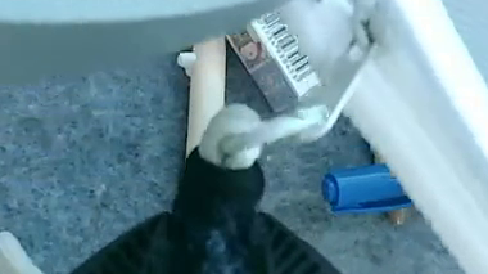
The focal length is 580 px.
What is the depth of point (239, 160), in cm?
11.5
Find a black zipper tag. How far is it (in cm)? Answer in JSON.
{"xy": [216, 209], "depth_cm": 11.7}
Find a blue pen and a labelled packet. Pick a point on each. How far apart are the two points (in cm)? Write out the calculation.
Blue pen: pixel (366, 189), depth ≈ 18.0 cm
Labelled packet: pixel (276, 54), depth ≈ 19.0 cm
Gap across the image ≈ 5.1 cm
Depth gap = 19.0 − 18.0 = 1.0 cm
Distance = √(gap across the image² + depth gap²) = √(5.1² + 1.0²) = 5.2 cm
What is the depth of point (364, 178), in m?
0.180
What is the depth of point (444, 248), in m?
0.194
